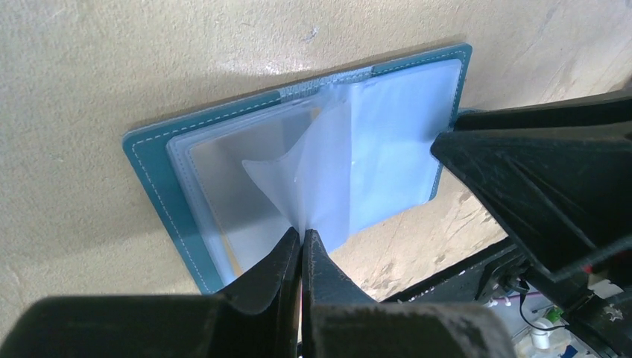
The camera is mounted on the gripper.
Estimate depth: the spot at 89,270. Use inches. 5.2 inches
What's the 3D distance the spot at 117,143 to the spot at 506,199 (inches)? 6.4 inches
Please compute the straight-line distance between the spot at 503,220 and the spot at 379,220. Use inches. 3.0 inches
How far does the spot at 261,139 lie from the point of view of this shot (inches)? 5.2 inches
